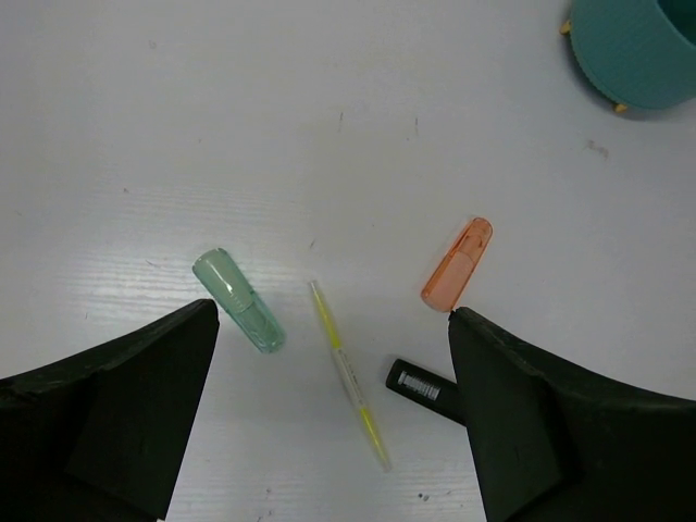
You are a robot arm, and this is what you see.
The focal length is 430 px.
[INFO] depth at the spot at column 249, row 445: 0.306 m
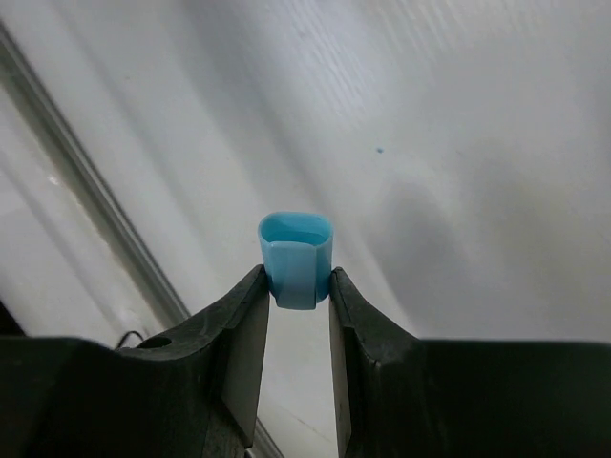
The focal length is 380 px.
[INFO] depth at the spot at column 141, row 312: 0.404 m
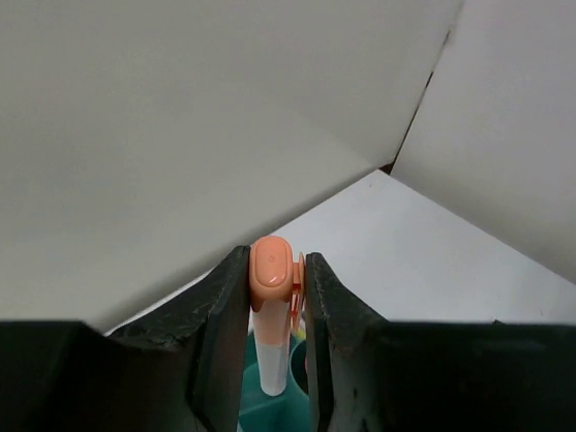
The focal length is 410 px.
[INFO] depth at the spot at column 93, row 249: 0.354 m
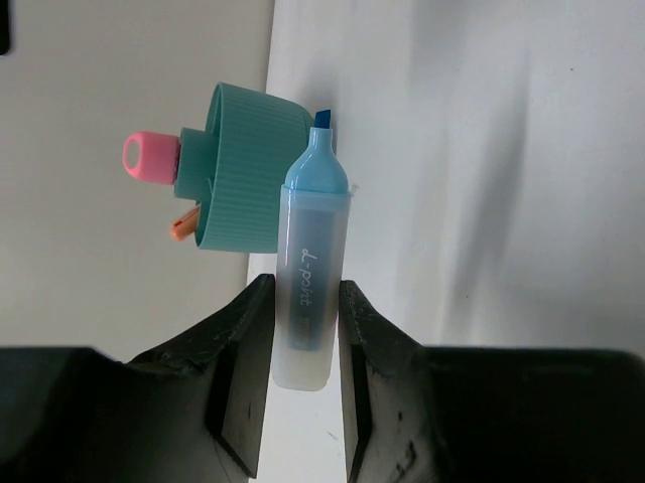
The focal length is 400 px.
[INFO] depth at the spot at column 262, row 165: 0.306 m
